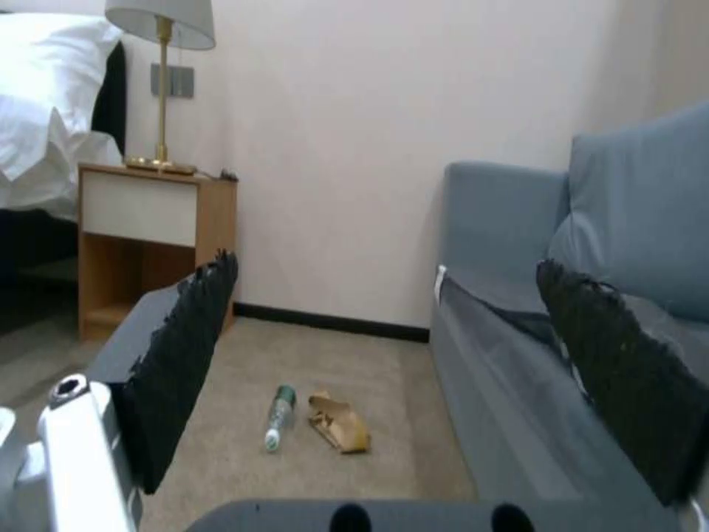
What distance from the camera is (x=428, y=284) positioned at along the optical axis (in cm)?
152.2

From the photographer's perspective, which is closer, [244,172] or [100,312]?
[100,312]

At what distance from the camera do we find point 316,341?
141.6 centimetres

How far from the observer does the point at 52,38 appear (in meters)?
1.26

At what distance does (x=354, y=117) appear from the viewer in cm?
147.4

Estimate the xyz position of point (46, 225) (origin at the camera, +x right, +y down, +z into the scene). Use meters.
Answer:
(-0.965, -0.083, 1.130)

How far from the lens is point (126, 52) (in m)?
1.46

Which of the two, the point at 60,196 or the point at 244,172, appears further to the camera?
the point at 244,172

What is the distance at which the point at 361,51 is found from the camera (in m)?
1.45

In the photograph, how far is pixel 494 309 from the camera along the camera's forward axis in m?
0.72

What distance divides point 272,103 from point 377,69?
0.44 m

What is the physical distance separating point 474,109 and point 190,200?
1.08m

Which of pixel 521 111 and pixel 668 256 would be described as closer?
pixel 668 256

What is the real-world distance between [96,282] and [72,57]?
24.06 inches

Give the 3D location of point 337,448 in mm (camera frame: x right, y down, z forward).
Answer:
(-41, 330, 854)

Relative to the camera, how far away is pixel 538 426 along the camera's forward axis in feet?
1.52

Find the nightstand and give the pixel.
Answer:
[148,244]

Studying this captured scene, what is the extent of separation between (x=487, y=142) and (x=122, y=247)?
1.43 m
